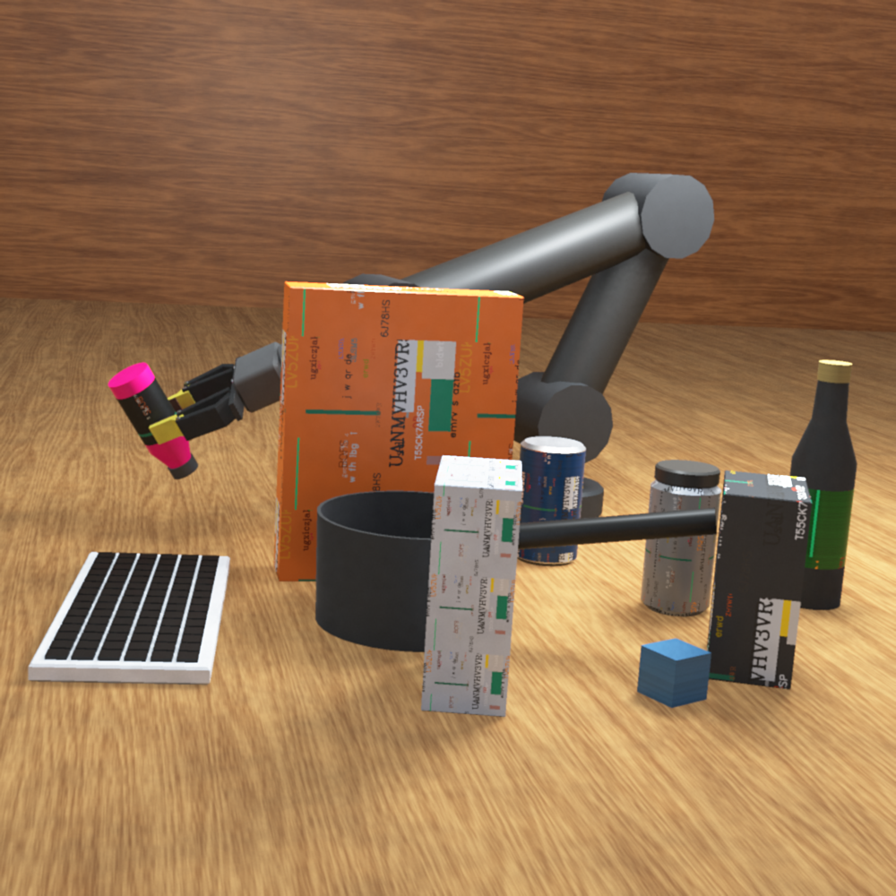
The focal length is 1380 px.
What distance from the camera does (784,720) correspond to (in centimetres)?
101.9

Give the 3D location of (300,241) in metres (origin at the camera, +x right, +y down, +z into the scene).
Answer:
(-0.401, -0.562, 3.758)

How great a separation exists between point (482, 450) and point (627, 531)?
0.210 m

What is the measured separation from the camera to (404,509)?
4.138 feet

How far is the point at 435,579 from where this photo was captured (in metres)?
0.975

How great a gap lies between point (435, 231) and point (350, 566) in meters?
2.804

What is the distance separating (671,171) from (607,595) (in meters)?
2.847

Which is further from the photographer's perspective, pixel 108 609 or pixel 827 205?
pixel 827 205

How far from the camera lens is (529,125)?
150.93 inches

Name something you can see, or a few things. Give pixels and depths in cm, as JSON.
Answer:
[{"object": "box", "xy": [385, 396], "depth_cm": 127.0}, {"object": "jar", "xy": [682, 558], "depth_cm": 123.7}]

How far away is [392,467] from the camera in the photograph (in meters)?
1.285

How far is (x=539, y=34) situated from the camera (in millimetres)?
3789

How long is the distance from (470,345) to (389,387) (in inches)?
3.35

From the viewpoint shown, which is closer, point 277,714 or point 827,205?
point 277,714

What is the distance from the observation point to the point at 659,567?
124.8 cm

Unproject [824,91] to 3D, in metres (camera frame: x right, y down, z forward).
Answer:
(1.093, -1.033, 4.005)

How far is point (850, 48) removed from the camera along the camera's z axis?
157.35 inches

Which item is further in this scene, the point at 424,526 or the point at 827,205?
the point at 827,205
